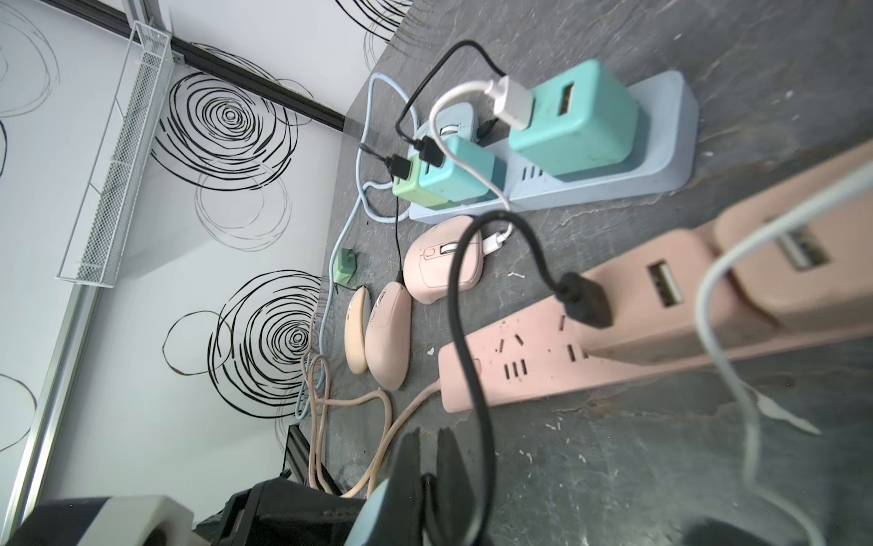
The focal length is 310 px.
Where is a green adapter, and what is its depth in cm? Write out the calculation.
Location: (580, 133)
Edge pixels: (550, 79), (595, 167)
Span in the image = sqrt((595 - 550)^2 + (167 - 79)^2) = 99 px
Real span: about 4.0 cm
Depth = focal length * real span / span in the image = 310 * 4.0 / 99 = 12.5 cm
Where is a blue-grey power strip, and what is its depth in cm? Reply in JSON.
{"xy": [656, 171], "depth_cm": 13.2}
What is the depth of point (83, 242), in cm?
54.0
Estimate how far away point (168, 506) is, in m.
0.124
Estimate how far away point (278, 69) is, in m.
0.714
